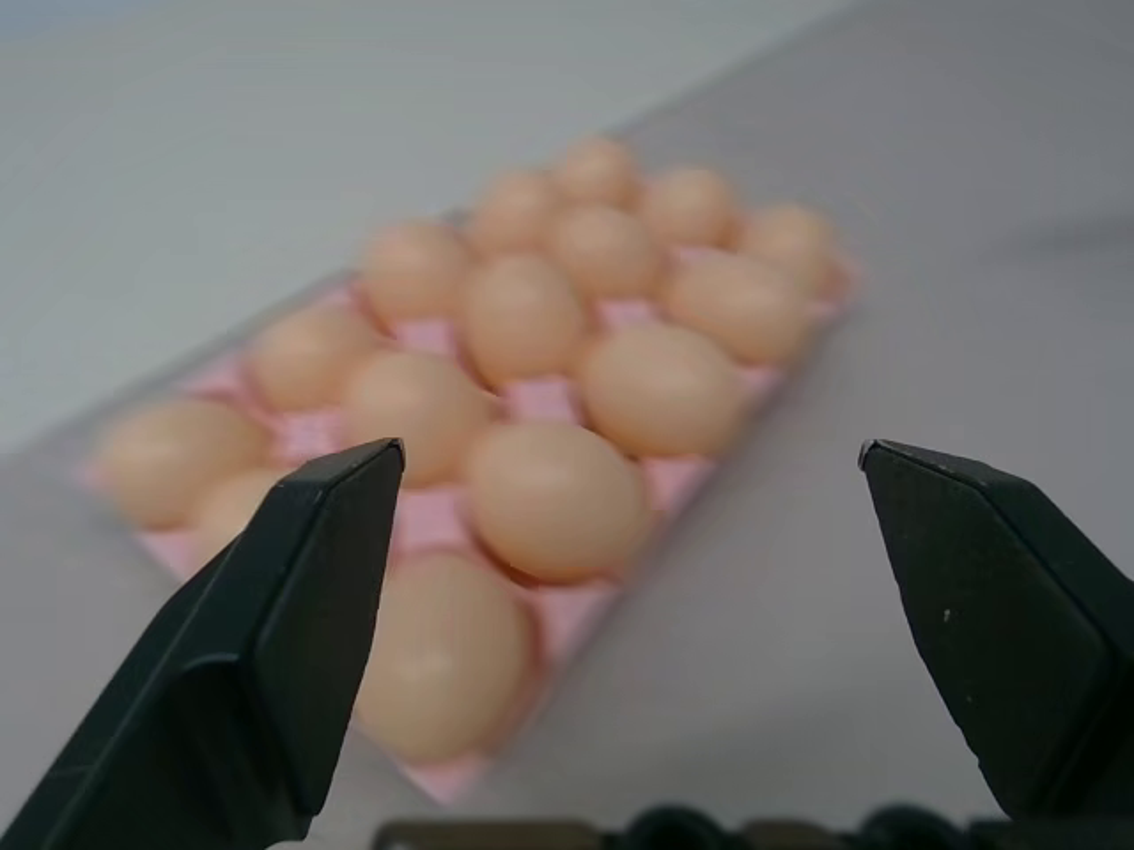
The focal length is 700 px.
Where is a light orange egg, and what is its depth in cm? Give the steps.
Location: (160, 459)
Edge pixels: (112, 501), (233, 408)
Size in the image = sqrt((233 - 112)^2 + (501 - 408)^2) = 153 px
Actual size: about 3.6 cm
Depth = focal length * actual size / size in the image = 700 * 3.6 / 153 = 16.5 cm
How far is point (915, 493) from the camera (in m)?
0.091
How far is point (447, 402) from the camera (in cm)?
18.0
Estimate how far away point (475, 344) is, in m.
0.199
